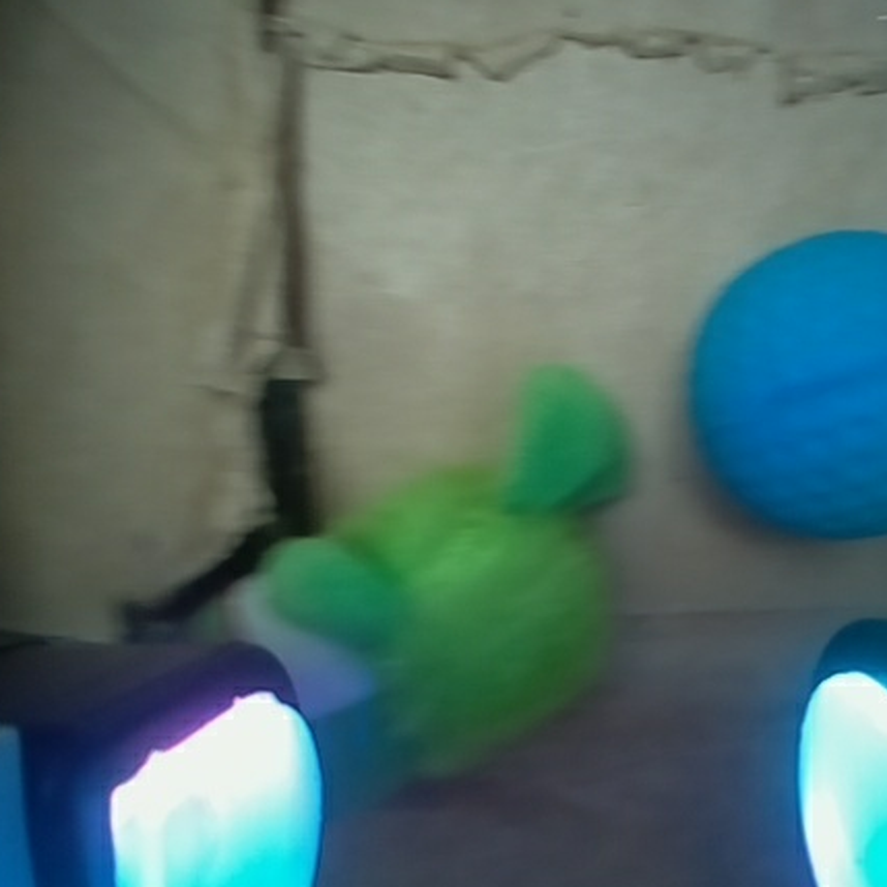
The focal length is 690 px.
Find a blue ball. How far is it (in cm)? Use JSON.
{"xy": [857, 371], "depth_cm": 7.5}
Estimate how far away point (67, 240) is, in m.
0.107
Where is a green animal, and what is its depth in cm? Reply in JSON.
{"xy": [466, 584], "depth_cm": 8.1}
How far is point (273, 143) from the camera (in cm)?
10.2
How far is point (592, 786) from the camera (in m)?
0.108
